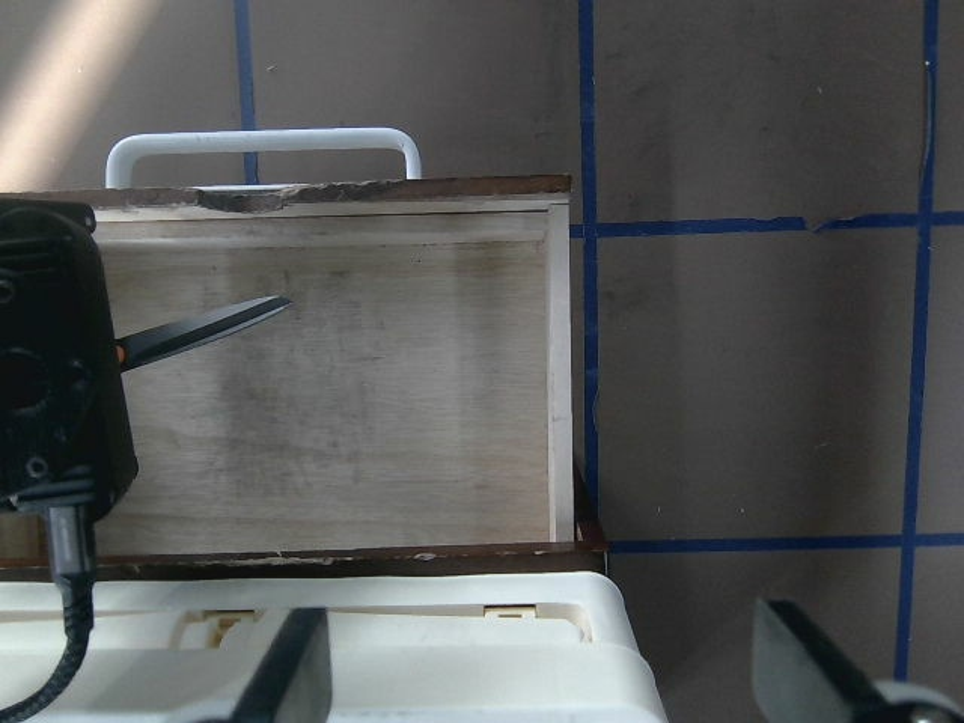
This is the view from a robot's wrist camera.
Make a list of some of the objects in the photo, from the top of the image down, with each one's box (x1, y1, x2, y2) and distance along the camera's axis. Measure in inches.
1. white plastic handle: [105, 128, 422, 188]; 14.4 in
2. wooden drawer: [56, 176, 574, 556]; 15.8 in
3. black knife: [116, 295, 291, 372]; 10.8 in
4. white plastic container: [0, 572, 666, 723]; 10.2 in

